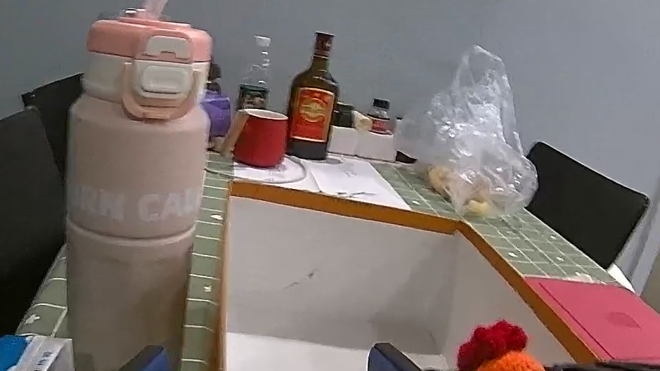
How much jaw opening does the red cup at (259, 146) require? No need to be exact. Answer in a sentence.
I'd put it at 0.09 m.
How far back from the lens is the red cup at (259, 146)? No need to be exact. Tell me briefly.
0.90 m.
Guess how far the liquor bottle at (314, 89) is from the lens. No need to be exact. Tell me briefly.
Close to 0.99 m.
